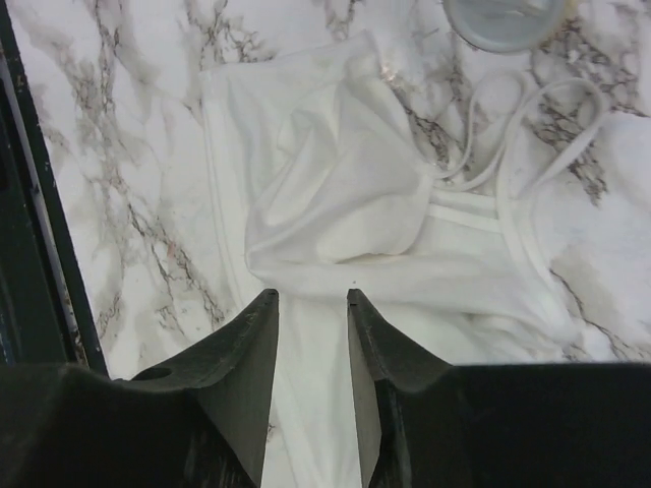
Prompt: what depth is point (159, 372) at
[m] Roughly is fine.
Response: 0.08

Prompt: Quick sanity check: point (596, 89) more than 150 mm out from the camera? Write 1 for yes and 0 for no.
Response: 1

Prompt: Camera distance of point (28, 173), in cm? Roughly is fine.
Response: 36

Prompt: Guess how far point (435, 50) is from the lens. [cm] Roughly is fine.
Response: 26

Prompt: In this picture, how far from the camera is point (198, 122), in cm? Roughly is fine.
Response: 31

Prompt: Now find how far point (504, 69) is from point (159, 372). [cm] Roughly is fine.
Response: 26

